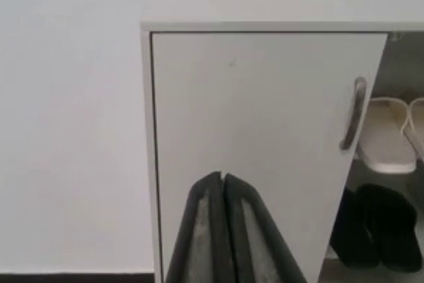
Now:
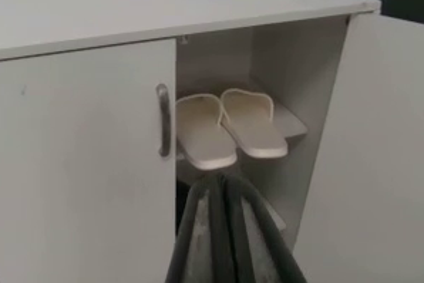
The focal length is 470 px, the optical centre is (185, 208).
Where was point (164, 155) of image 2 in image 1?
[344, 149]
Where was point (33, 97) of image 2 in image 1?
[241, 71]
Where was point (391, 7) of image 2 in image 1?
out of view
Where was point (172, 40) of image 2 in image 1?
[385, 35]
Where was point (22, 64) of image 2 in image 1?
[240, 39]
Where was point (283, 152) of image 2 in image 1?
out of view
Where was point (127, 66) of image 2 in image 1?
[334, 54]
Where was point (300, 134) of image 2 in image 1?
out of view
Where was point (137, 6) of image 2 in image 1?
out of view
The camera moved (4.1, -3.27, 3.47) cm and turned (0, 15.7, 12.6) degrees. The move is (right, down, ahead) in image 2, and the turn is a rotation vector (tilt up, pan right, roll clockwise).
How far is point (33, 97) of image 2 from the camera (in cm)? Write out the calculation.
Same point in image 1: (241, 71)
Lens distortion: small
With the camera's turn undone = (241, 71) rotated by (0, -15.7, -12.6) degrees = (80, 74)
Parallax in x = 80 − 33 = 47 px
Pixels from centre = 80 − 185 = -105 px
Depth = (focal length × move right − pixels from centre × move ahead) ÷ parallax = (470 × 4.1 − (-105) × 3.47) ÷ 47 = (1927 − (-364.35)) ÷ 47 = 2291.35 ÷ 47 = 48.8 cm
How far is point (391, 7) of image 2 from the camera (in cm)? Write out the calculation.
Same point in image 1: out of view, so can't triangulate
Depth by eye ≈ 76.3 cm
